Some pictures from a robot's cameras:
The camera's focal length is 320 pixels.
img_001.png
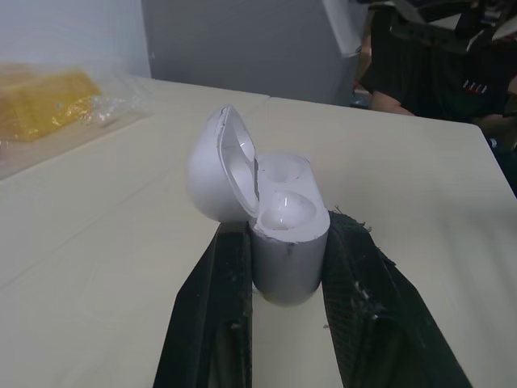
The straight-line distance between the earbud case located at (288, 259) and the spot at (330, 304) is 1.6 cm.
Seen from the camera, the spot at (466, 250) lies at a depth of 25.5 cm.
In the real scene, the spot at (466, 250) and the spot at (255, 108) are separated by 40.7 cm, point to point.
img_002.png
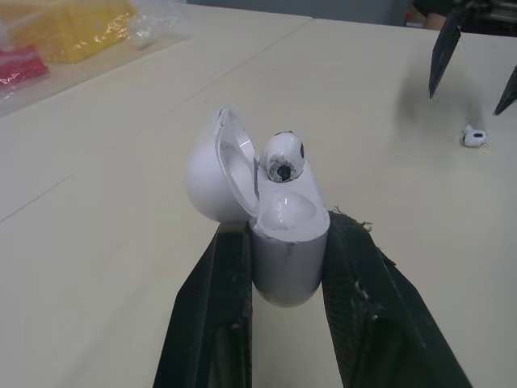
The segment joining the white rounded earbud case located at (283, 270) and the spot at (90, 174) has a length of 23.1 cm.
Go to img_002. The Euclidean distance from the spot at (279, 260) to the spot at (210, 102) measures 29.7 cm.
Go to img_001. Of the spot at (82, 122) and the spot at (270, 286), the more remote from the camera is the spot at (82, 122).
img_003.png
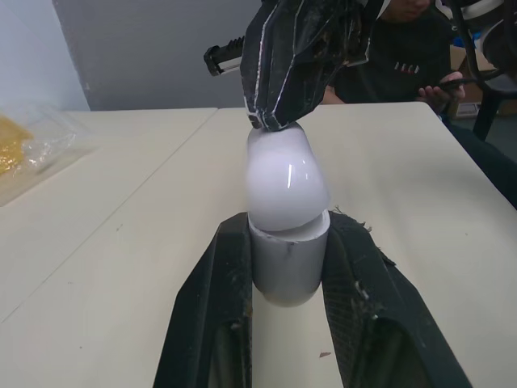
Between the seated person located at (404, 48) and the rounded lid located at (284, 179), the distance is 100.1 cm.
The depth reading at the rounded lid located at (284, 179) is 7.2 cm.
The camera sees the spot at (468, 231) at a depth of 24.8 cm.
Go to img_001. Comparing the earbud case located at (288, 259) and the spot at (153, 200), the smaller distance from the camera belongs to the earbud case located at (288, 259).
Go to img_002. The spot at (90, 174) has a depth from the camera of 25.4 cm.
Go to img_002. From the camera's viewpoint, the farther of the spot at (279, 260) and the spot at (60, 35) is the spot at (60, 35).
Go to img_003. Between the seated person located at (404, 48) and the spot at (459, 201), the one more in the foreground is the spot at (459, 201).
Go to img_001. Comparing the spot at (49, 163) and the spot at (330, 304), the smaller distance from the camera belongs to the spot at (330, 304).
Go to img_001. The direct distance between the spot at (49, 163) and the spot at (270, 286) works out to 39.9 cm.
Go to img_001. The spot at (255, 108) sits 56.4 cm from the camera.
